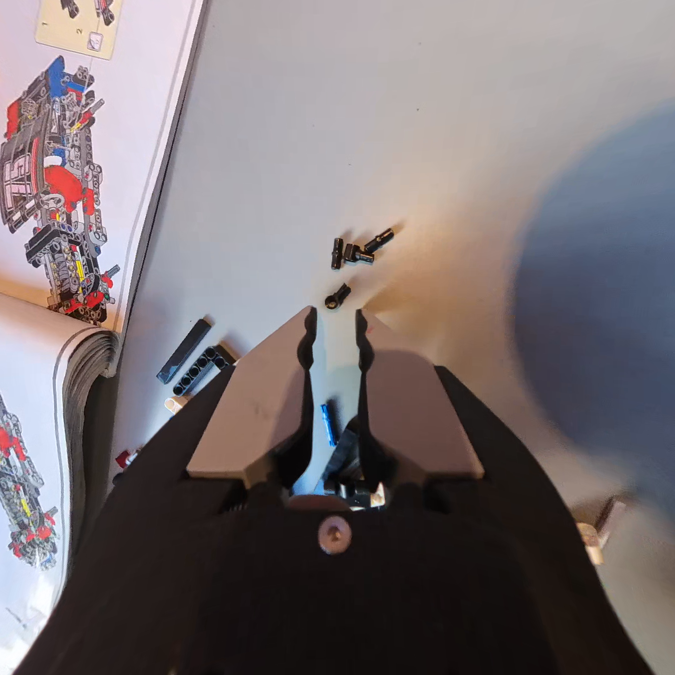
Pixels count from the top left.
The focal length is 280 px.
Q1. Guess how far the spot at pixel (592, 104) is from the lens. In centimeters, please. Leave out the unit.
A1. 12.9

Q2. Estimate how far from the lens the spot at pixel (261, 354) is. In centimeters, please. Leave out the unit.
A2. 10.0

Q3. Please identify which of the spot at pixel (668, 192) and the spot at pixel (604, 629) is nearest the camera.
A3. spot at pixel (604, 629)

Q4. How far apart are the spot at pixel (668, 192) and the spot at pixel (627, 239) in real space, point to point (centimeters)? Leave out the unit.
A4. 2.5

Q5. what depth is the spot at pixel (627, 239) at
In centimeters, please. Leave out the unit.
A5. 13.1

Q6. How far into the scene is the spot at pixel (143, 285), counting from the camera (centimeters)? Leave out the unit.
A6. 17.7

